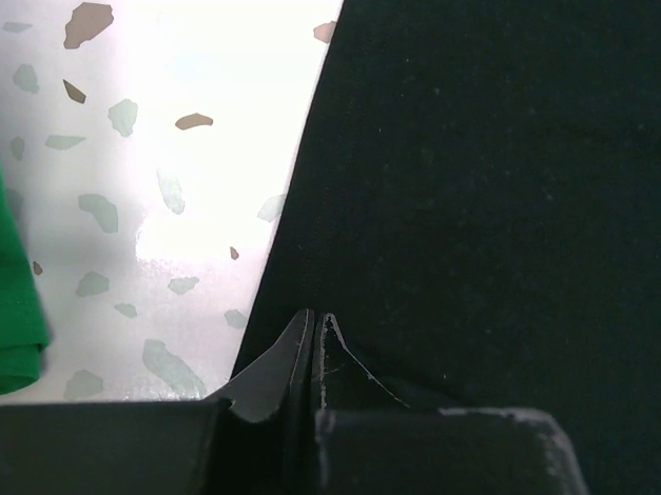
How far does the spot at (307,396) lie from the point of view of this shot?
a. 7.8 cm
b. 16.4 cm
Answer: a
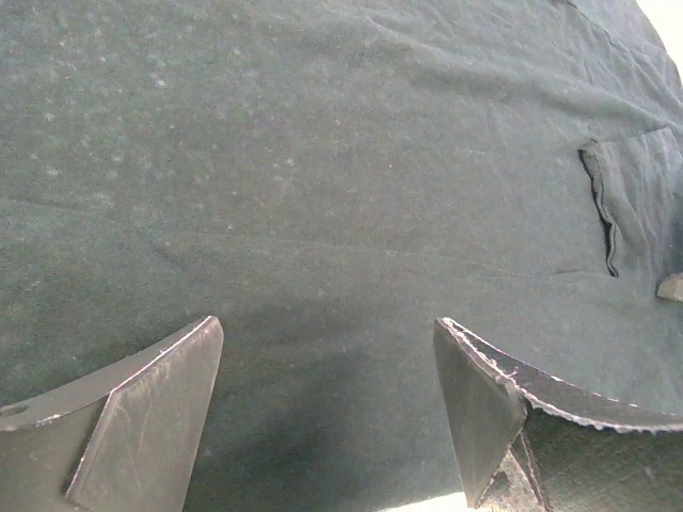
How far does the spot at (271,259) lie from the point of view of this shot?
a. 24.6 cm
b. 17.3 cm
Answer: b
